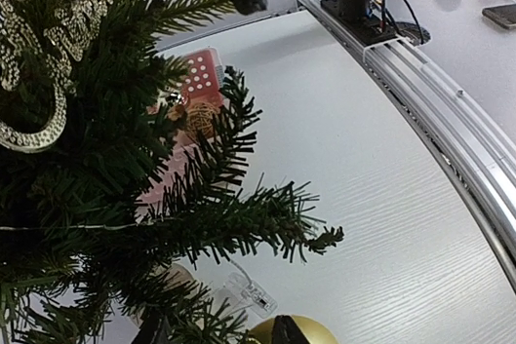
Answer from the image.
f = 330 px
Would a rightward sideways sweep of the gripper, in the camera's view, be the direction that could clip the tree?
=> no
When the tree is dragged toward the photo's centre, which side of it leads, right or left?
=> right
